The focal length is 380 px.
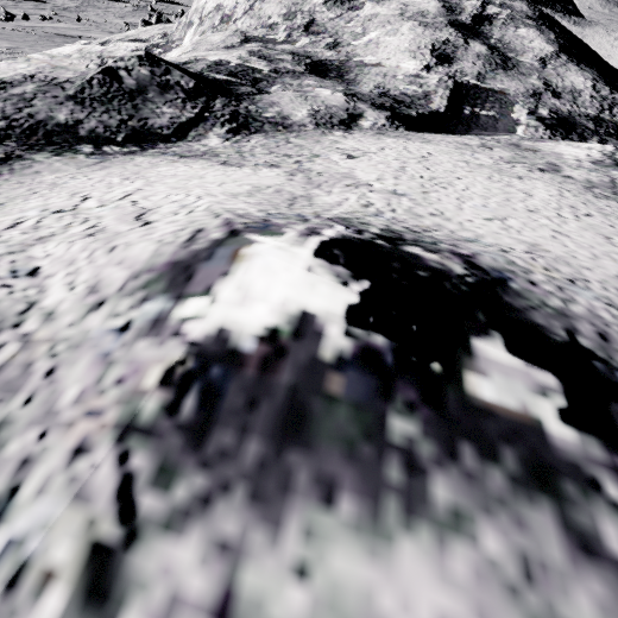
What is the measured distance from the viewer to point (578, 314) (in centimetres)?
77

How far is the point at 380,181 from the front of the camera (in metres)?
1.40

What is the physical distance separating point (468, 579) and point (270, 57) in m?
3.73

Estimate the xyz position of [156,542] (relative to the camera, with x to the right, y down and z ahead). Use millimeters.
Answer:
(-149, 226, 358)

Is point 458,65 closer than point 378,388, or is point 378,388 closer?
point 378,388

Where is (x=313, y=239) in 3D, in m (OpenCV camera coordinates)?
(0.00, -0.14, 0.77)

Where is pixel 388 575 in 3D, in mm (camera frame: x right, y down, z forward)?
(69, 239, 348)

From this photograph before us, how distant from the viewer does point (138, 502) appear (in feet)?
1.25

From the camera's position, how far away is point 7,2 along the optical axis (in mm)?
32277

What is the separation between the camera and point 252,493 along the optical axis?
0.39 meters

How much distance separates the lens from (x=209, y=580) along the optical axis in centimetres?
34

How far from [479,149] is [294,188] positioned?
121 cm

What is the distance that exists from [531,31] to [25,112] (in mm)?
4409

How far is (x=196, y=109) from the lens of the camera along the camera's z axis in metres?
2.09

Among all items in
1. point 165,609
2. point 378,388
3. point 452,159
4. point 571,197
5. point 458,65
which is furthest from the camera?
point 458,65

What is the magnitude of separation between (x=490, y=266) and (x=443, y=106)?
8.31 ft

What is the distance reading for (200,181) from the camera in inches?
51.0

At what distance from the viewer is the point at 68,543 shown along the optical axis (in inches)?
14.0

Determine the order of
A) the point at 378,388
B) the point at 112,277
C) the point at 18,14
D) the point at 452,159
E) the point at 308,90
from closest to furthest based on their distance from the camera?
the point at 378,388 < the point at 112,277 < the point at 452,159 < the point at 308,90 < the point at 18,14

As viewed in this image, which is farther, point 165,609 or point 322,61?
point 322,61

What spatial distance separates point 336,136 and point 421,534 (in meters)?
2.00

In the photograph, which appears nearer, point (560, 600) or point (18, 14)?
point (560, 600)

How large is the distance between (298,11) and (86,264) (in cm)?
440
